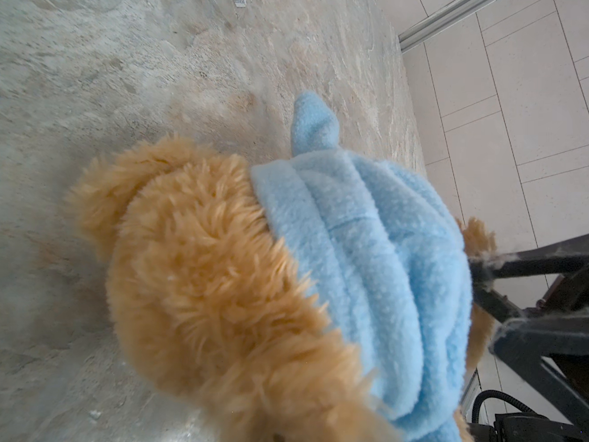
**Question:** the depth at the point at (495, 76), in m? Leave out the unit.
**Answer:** 0.658

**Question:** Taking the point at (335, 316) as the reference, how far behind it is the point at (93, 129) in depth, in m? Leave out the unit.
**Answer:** 0.085

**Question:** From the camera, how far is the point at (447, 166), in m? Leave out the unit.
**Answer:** 0.713

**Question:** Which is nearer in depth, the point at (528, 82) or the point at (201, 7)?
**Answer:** point at (201, 7)

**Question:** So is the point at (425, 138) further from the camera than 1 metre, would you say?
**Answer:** No.

